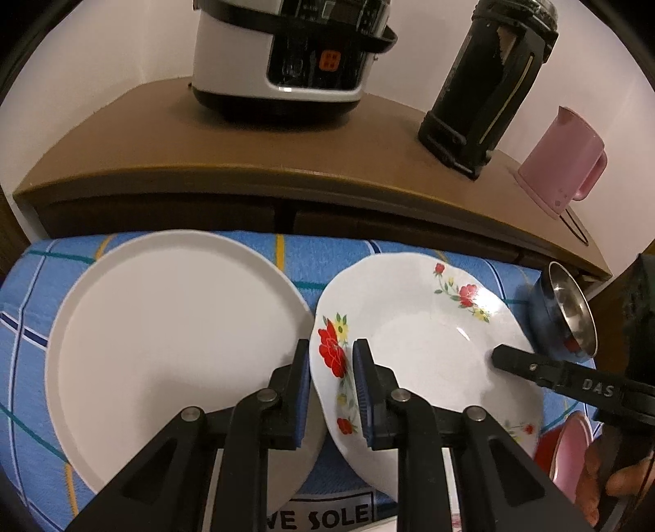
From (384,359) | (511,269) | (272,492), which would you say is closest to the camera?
(272,492)

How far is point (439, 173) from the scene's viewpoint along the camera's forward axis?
25.6 centimetres

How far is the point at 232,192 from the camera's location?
18.7 centimetres

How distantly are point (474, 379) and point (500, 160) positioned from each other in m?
0.568

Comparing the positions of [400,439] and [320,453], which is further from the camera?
[320,453]

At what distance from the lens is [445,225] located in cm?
24.9

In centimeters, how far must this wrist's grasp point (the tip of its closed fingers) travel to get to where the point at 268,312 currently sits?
5.0

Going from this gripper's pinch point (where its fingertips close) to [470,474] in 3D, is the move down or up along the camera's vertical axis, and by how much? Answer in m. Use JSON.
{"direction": "down", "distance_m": 0.019}

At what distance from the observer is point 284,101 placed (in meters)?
0.185

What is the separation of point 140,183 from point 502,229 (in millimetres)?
385

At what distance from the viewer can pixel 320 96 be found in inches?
7.57

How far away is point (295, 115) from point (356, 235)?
13.8 cm

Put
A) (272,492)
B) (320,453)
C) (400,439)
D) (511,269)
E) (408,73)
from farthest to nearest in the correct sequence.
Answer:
(408,73) → (511,269) → (320,453) → (272,492) → (400,439)

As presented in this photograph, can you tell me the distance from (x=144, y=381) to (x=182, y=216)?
150 mm

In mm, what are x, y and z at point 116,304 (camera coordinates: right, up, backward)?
(-145, -16, -125)

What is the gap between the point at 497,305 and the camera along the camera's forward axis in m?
0.179

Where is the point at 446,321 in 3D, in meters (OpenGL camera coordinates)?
(0.091, -0.030, -0.180)

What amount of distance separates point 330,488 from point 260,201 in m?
0.222

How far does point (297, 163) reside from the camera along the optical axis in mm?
189

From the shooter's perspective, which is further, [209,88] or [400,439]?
[209,88]

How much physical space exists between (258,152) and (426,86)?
1.639 feet

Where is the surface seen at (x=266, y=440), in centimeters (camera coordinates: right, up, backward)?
(-1.9, -4.8, -6.4)

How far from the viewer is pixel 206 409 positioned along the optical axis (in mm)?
113

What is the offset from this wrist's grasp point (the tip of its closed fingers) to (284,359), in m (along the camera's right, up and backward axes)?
(-0.027, -0.012, -0.013)

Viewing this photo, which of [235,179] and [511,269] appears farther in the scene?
[511,269]

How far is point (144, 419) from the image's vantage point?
0.097m

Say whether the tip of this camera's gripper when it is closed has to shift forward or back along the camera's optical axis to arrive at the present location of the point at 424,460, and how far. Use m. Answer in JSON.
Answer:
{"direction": "back", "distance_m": 0.082}
